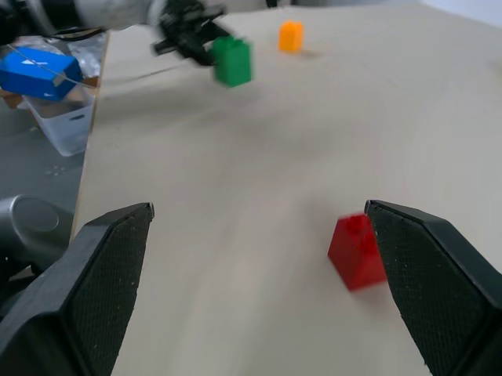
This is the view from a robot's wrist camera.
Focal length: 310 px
Do you know how wide the green cube at (x=230, y=52) is? (Unit: cm) Answer in a sentence. Answer: The green cube at (x=230, y=52) is approximately 3.9 centimetres in width.
How wide is the orange cube at (x=292, y=30), so I know how far to open the claw? (Unit: cm) Answer in a sentence. Answer: Measured across, the orange cube at (x=292, y=30) comes to 3.9 centimetres.
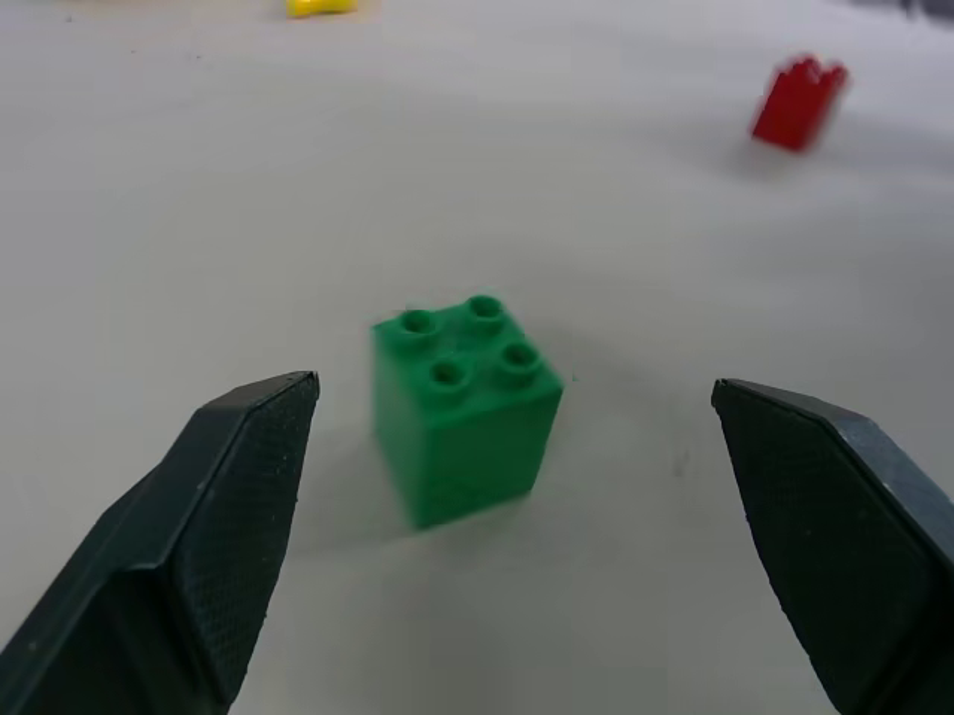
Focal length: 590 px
Do you know how wide the red cube at (x=802, y=97) is? (Unit: cm) Answer in a sentence. Answer: The red cube at (x=802, y=97) is approximately 3.4 centimetres in width.
